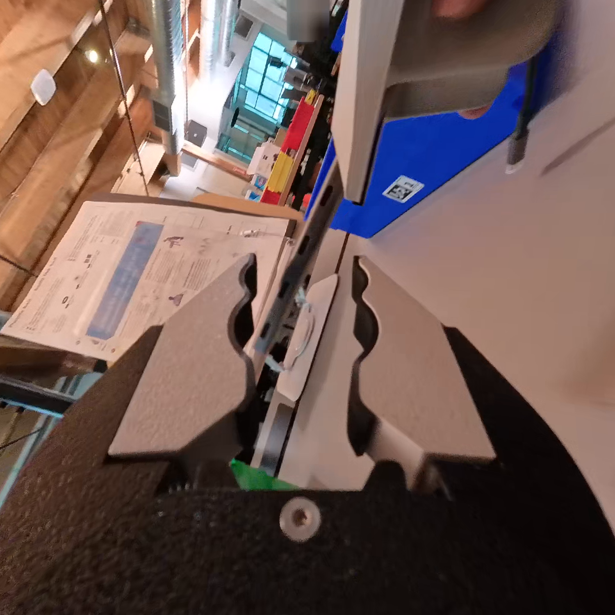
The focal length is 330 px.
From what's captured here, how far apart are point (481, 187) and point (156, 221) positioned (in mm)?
509

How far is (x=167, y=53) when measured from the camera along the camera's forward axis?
413.8 cm

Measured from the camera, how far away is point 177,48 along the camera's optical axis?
4.226m

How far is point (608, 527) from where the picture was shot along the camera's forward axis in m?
0.055

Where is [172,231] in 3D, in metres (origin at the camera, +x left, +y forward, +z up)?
(0.232, 0.557, 0.134)

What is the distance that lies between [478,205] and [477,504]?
0.930 ft

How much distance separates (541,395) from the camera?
17.9cm

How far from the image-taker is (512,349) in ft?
0.674

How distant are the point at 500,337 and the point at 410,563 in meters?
0.202

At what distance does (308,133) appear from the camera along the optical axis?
81.57 inches

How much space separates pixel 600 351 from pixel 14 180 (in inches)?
202.54

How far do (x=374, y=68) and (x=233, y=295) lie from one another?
0.082 metres

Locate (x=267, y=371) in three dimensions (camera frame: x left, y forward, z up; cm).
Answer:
(13.2, 108.4, -20.2)

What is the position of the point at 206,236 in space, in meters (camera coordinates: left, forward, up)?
(0.170, 0.546, 0.122)

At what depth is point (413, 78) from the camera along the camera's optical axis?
103 mm

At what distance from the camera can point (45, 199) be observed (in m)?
3.820

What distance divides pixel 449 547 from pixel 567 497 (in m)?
0.026

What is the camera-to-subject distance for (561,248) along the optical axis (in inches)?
7.78
